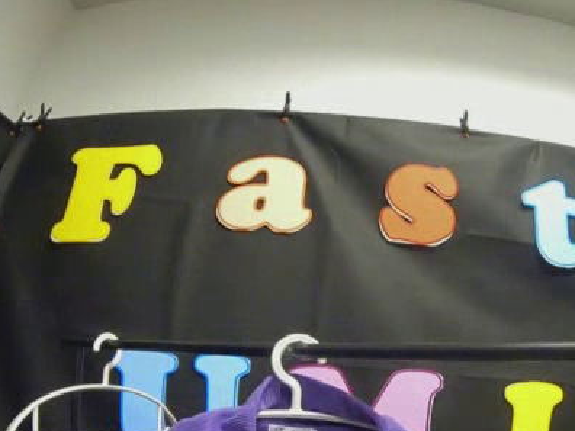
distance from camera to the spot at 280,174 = 122.5 cm
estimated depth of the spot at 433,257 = 112.1 cm
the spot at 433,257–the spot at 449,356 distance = 75.4 cm
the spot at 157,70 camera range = 151.0 cm
